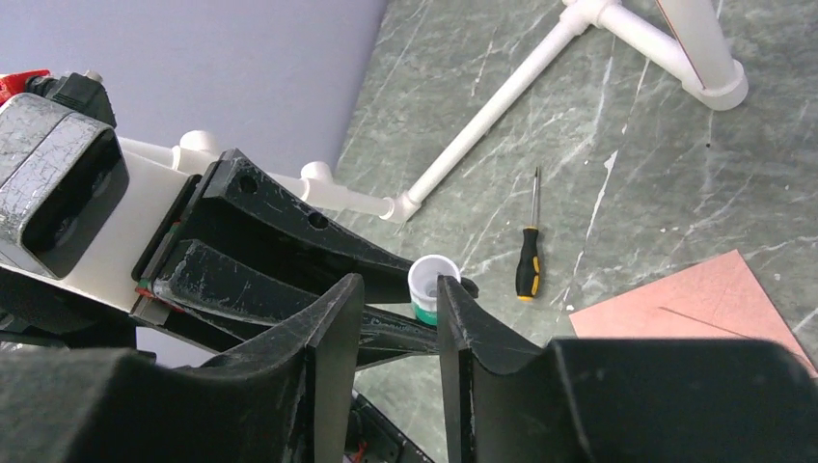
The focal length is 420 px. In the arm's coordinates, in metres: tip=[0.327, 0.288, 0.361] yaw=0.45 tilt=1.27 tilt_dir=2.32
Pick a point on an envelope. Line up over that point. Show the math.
Envelope: at (708, 301)
Spot straight below the gripper: (669, 322)
Gap right in the image ≈ 0.033 m
Gap up in the image ≈ 0.017 m
Image right, in the arm's axes = (cos(yaw), sin(yaw)) = (cos(0.45), sin(0.45)) = (0.900, 0.435)
Image up, in the arm's axes = (-sin(yaw), cos(yaw)) = (-0.435, 0.900)
Move = gap right * image right + gap up * image up = 0.033 * (0.900, 0.435) + 0.017 * (-0.435, 0.900) = (0.022, 0.030) m
New position = tip + move = (0.327, 0.288) + (0.022, 0.030) = (0.349, 0.318) m
Length of the move = sqrt(0.022^2 + 0.030^2) = 0.037 m
Lined up before the move (within 0.02 m)? 0.037 >= 0.02, so no
